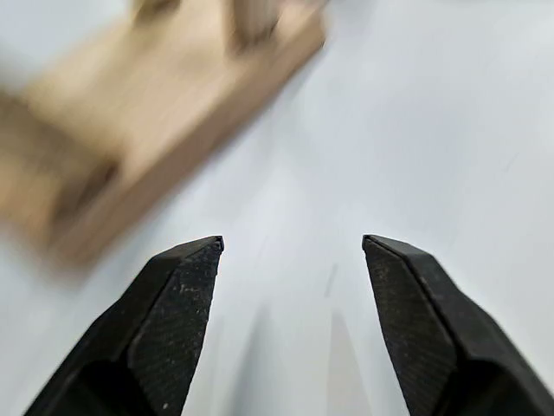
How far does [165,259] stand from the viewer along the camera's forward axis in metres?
0.070

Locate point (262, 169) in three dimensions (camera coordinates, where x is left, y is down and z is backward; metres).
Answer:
(0.014, -0.035, -0.166)

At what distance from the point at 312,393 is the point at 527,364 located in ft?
0.264

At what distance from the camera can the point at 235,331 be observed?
12.3cm

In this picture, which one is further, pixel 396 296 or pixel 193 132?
pixel 193 132

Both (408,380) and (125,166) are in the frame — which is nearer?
(408,380)

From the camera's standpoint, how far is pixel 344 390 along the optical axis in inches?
4.28

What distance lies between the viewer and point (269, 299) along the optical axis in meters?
0.128

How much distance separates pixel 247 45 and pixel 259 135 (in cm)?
7.0

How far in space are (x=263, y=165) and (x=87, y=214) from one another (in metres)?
0.102

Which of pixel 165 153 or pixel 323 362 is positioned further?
pixel 165 153

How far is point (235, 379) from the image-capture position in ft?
0.375

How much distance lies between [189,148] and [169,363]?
0.135 m

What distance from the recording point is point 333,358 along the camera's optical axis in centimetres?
11.4

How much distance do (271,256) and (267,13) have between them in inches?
6.74

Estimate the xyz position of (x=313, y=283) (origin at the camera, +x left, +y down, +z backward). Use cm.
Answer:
(-1.5, 2.9, -13.0)

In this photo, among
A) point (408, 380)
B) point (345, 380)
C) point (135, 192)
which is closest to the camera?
point (408, 380)

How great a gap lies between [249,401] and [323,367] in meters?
0.034

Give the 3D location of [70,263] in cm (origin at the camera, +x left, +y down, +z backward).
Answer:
(11.6, 2.1, -14.2)

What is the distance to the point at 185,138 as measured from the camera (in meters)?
0.163

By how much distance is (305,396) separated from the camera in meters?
0.109

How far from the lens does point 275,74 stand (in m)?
0.191

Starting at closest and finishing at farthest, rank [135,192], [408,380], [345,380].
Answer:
[408,380]
[345,380]
[135,192]
